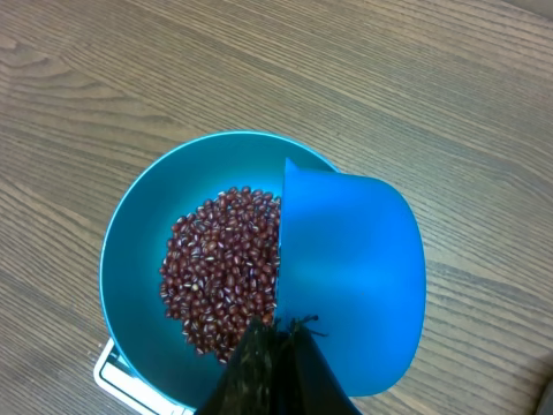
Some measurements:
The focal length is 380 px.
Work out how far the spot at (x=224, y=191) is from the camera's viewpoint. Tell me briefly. Estimated at 287 mm.
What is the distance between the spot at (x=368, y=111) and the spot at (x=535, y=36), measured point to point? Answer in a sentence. They're about 178 mm apart.
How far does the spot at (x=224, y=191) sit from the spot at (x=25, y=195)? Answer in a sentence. It comes to 199 mm.
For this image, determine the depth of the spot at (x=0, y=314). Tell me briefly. Looks like 327 mm.
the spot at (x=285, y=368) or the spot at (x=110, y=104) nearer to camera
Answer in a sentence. The nearer one is the spot at (x=285, y=368).
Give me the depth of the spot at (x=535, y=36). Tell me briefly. 344 mm, roughly.
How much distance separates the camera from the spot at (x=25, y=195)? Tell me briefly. Maybe 346 mm.
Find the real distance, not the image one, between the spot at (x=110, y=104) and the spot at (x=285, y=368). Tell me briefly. About 351 mm apart.
